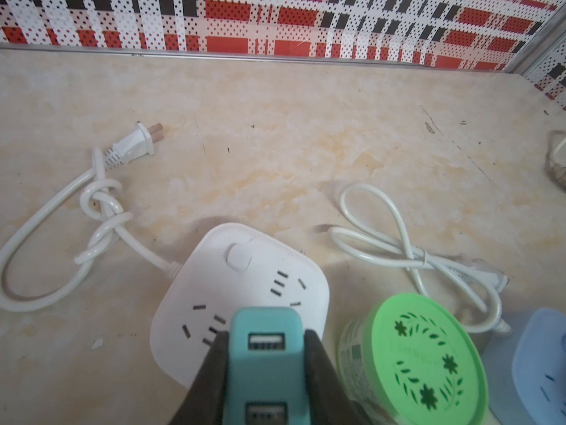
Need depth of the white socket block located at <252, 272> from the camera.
16.2 cm

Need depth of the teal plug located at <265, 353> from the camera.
7.8 cm

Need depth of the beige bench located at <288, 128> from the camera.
29.0 cm

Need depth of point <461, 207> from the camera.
29.1 cm

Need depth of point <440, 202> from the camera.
28.7 cm

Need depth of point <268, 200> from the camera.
22.7 cm

